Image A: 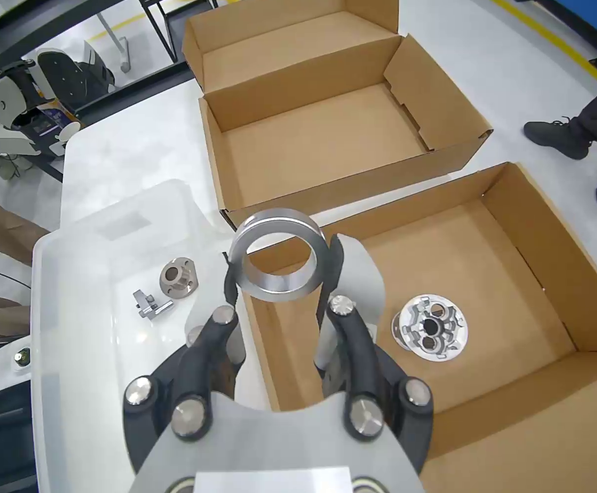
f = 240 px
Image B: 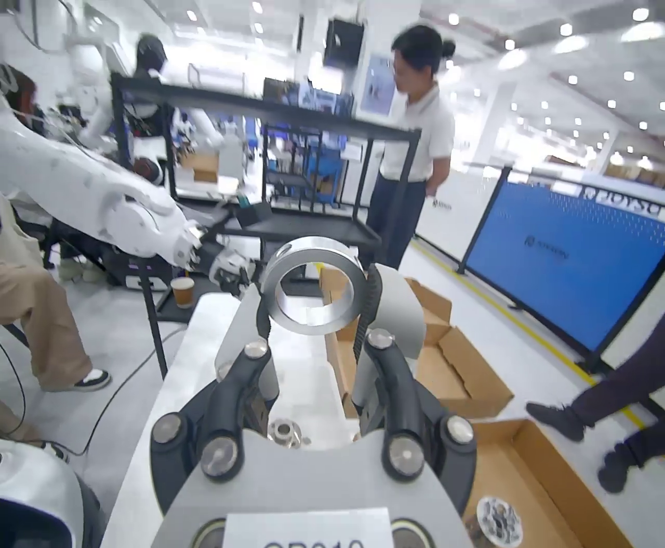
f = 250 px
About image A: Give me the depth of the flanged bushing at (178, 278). Looks like 29.8 cm.
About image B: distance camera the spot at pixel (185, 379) 40.5 cm, roughly.
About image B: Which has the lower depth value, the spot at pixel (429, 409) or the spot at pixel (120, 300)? The spot at pixel (429, 409) is closest.
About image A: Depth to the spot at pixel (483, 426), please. Its depth is about 18.2 cm.
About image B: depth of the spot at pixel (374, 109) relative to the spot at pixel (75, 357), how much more Looks like 133.0 cm.
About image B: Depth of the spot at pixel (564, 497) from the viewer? 31.3 cm.
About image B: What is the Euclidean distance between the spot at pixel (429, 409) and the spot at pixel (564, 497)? Looks like 47.7 cm.
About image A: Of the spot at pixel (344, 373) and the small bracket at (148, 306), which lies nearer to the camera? That's the spot at pixel (344, 373).
